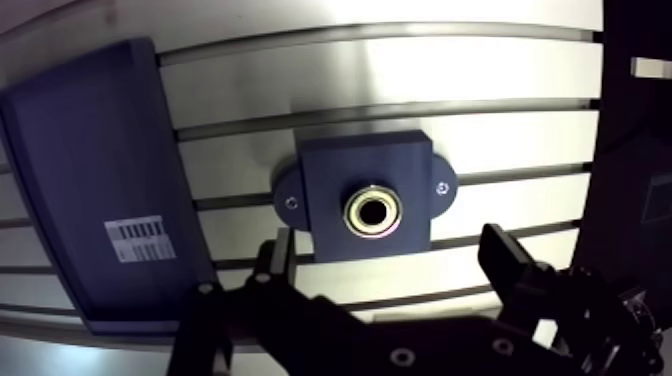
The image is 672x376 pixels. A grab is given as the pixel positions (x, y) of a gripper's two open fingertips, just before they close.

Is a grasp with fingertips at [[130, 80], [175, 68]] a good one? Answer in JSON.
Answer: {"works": true}

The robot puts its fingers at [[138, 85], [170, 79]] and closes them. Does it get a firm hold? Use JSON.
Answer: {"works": true}

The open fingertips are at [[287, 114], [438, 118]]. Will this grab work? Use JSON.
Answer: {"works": false, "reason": "slips"}

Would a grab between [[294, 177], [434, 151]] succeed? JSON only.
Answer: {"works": true}

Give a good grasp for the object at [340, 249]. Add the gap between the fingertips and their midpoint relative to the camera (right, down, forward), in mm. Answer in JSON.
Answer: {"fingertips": [[296, 200], [436, 184]], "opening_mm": 90, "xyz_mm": [29, 0, 240]}

